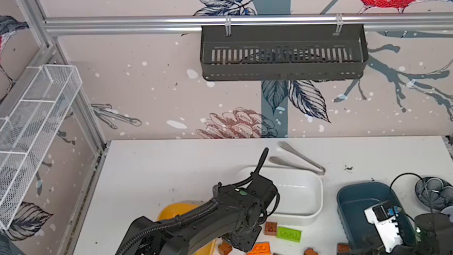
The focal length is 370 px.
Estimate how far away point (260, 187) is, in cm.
79.4
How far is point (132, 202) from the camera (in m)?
1.095
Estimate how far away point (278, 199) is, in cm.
82.9
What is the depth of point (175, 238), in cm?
53.1
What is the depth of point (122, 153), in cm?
124.2
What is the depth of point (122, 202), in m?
1.095
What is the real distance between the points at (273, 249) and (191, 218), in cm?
43.7
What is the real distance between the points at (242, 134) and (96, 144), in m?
0.494
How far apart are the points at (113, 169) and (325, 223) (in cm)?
67.9
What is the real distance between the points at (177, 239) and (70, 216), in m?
0.746
